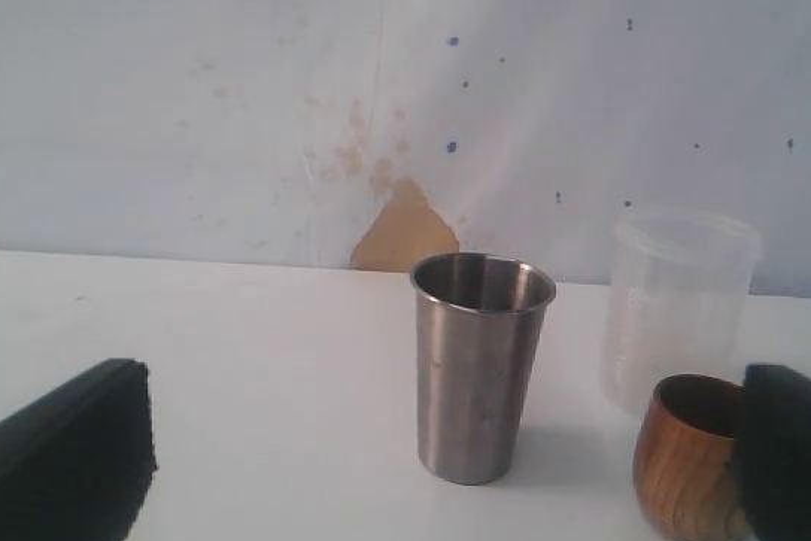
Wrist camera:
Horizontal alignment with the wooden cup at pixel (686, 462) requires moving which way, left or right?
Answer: Right, as far as I can tell.
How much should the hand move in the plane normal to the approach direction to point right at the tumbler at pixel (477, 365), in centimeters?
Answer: Move the gripper 2.3 cm right and 15.7 cm down.
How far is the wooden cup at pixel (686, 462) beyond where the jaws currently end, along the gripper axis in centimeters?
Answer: 21.8 cm more.
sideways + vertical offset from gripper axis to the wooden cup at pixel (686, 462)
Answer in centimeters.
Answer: It's 13.2 cm right and 19.2 cm down.
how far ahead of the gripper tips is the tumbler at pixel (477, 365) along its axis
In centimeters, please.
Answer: Still 25.4 cm.
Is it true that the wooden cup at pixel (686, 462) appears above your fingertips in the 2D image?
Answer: No.
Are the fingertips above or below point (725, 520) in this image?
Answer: The fingertips appear above point (725, 520) in the image.
